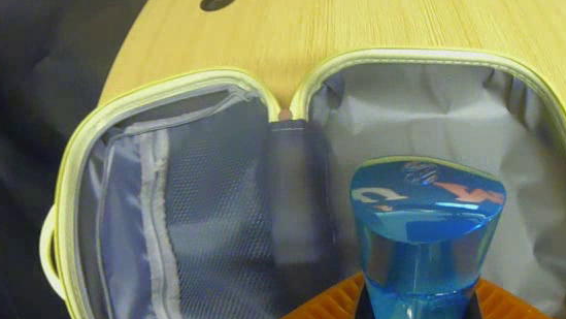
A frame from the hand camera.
depth reading for the bottle at x=421, y=245 (centimeters): 8
distance from camera to the surface at x=213, y=1 (centimeters): 46
distance camera to the surface at x=539, y=93 (centimeters): 20
depth reading for the surface at x=166, y=0 (centimeters): 49
measured distance the bottle at x=421, y=245 to the surface at x=213, y=1 (centimeters): 51
farther of the surface at x=173, y=45 and the surface at x=243, y=194: surface at x=173, y=45
d(the surface at x=355, y=297, the surface at x=243, y=194) (centimeters): 17
measured depth of the surface at x=355, y=297 (centimeters): 12
